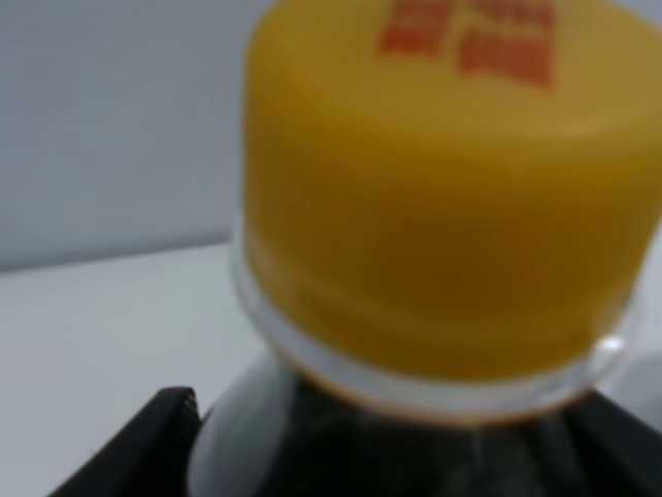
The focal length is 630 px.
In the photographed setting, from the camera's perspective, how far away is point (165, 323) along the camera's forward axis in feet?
1.07

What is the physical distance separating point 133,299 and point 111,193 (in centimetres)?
10.1

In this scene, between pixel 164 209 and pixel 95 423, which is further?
pixel 164 209

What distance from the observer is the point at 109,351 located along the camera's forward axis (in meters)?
0.31

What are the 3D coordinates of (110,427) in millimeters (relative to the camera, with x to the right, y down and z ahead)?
(-96, 78, 276)

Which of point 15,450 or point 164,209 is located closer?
point 15,450

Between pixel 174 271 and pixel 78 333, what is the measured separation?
6.4cm

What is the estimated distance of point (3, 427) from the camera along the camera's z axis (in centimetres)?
26.8

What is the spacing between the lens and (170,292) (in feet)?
1.13

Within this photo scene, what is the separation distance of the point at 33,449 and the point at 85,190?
186mm

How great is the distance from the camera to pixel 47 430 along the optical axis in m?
0.27

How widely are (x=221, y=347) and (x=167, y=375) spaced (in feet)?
0.10

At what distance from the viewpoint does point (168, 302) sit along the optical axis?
0.34m

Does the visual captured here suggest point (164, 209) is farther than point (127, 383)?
Yes

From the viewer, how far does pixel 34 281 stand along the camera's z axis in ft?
1.10

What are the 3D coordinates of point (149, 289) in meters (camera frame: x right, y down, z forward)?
(-0.099, 0.022, 0.344)

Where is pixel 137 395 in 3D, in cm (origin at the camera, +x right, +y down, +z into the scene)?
(-8.8, 6.7, 29.1)

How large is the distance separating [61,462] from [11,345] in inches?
2.74

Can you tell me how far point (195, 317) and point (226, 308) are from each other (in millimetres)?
17

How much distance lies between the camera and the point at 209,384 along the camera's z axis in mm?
303

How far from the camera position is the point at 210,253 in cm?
37.7
